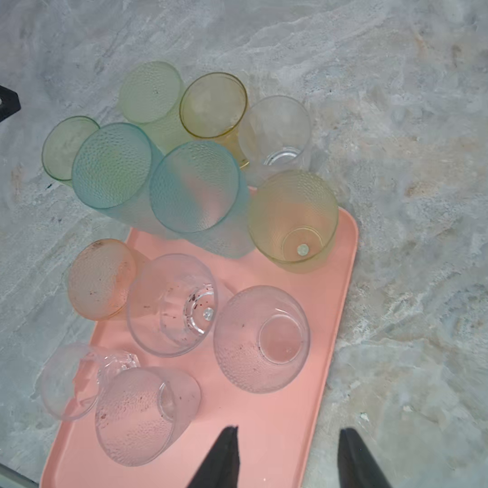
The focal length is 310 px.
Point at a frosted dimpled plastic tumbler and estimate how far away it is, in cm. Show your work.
Pixel: (149, 400)
Edges: (107, 386), (179, 437)
Size in the image = √((179 − 107)² + (437 − 386)²) = 88 px
True size ≈ 7.6 cm
Distance = focal length × true size ÷ size in the image = 310 × 7.6 ÷ 88 = 26.8 cm
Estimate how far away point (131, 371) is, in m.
0.266
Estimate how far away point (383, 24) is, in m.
0.398
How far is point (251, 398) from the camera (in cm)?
32.4
